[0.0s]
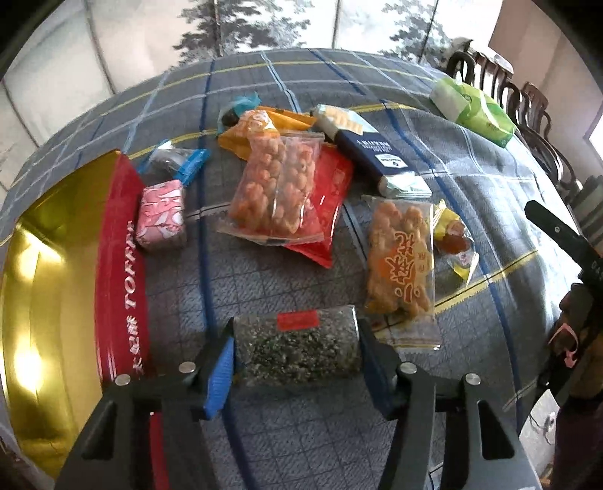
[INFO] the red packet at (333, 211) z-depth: 5.7in
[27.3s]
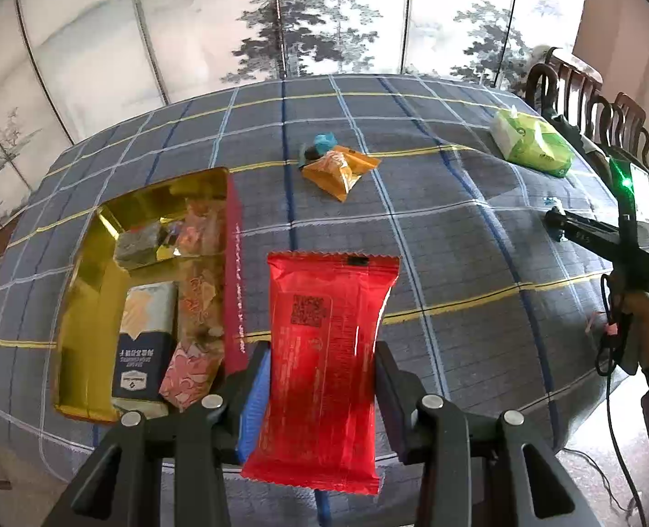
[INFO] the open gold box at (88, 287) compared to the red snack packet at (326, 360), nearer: the red snack packet
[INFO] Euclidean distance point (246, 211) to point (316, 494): 10.7in
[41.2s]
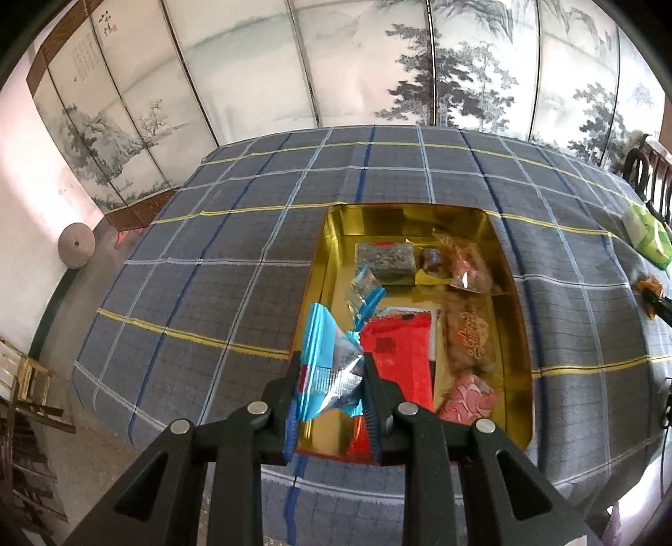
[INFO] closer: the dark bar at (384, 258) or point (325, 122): the dark bar at (384, 258)
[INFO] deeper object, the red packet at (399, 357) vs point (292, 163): point (292, 163)
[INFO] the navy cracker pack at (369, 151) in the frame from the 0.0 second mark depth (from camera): 6.1in
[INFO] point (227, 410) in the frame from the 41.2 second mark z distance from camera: 8.1in
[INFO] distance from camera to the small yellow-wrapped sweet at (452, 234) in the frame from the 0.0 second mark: 5.2in
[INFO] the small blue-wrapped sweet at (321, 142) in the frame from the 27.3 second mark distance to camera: 12.3in
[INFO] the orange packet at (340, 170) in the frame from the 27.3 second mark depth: 11.2in
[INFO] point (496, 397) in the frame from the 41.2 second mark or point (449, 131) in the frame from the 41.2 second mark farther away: point (449, 131) in the frame from the 41.2 second mark
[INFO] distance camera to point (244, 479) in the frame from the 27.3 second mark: 5.9in
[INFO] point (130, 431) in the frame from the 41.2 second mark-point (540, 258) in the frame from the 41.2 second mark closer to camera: point (130, 431) in the frame from the 41.2 second mark
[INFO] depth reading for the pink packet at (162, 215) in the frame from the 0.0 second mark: 5.0in
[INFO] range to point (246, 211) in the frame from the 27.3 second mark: 11.5in
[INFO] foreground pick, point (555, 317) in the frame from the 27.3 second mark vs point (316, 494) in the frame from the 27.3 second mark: point (316, 494) in the frame from the 27.3 second mark
